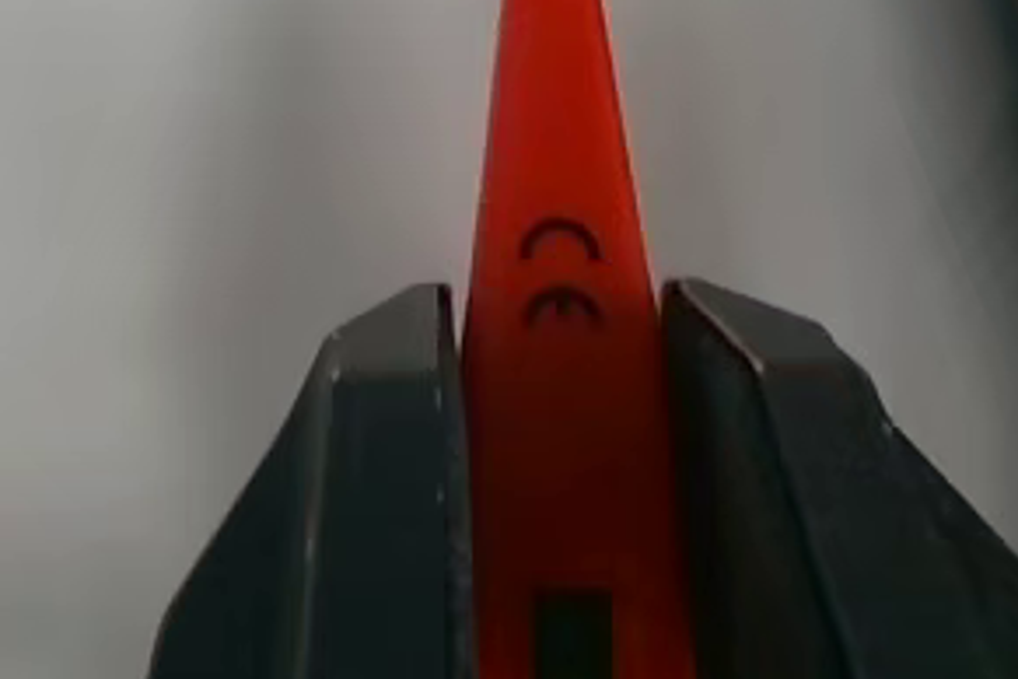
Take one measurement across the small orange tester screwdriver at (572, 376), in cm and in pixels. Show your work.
Real size ≈ 1.3 cm
Edge pixels: (463, 376), (662, 376)
Apparent size = 662 - 463 = 199 px
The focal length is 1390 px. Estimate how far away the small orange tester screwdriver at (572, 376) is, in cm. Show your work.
Depth = focal length × real size / apparent size = 1390 × 1.3 / 199 = 9.1 cm
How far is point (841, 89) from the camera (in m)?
0.124
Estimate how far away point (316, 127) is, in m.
0.122
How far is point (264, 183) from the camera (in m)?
0.120
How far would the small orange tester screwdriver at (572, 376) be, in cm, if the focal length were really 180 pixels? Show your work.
Depth = focal length × real size / apparent size = 180 × 1.3 / 199 = 1.2 cm
